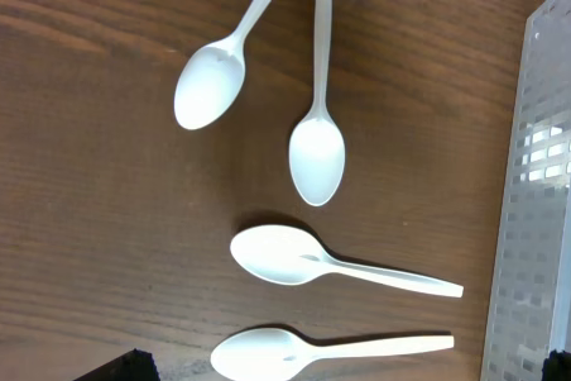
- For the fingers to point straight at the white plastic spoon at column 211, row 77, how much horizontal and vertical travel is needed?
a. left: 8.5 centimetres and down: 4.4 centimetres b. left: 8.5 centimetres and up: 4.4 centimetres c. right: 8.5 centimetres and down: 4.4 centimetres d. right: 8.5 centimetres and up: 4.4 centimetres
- b.
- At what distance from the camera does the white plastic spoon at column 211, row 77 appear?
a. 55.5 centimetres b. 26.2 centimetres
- b.
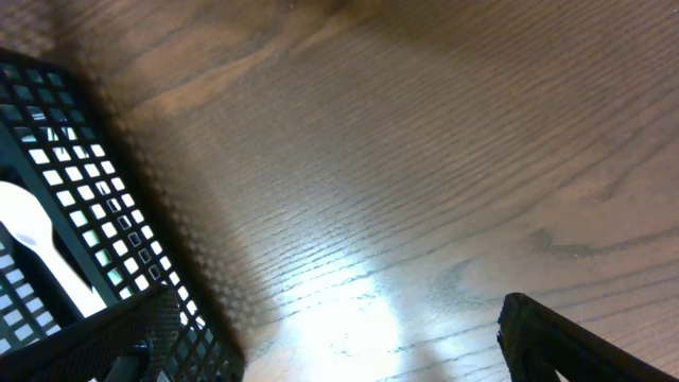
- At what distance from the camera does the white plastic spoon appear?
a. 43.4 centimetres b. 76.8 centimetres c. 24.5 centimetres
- c.
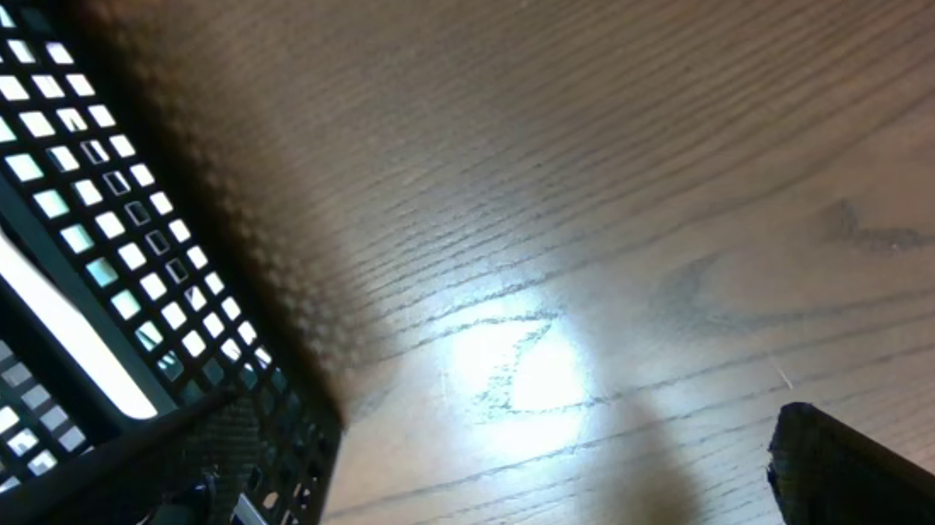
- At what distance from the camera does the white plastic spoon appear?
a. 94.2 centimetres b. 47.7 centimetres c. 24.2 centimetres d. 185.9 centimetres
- c.
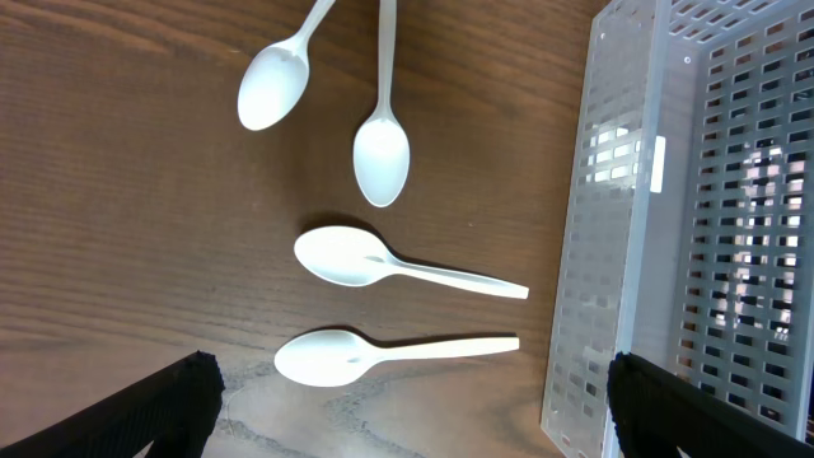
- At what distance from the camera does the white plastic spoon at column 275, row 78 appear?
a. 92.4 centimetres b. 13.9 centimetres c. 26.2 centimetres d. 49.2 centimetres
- c.
